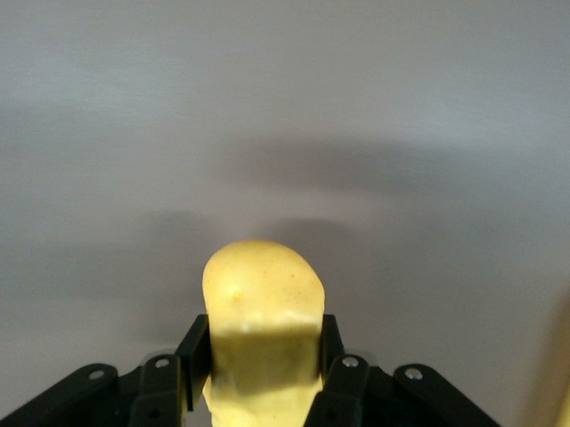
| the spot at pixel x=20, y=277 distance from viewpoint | 21.4 centimeters |
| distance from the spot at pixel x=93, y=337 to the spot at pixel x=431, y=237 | 23.5 centimeters |
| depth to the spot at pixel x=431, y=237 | 23.0 centimeters |
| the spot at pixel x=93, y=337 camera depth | 22.8 centimeters |
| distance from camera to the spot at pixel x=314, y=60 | 19.8 centimeters |
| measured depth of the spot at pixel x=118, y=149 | 20.1 centimeters |
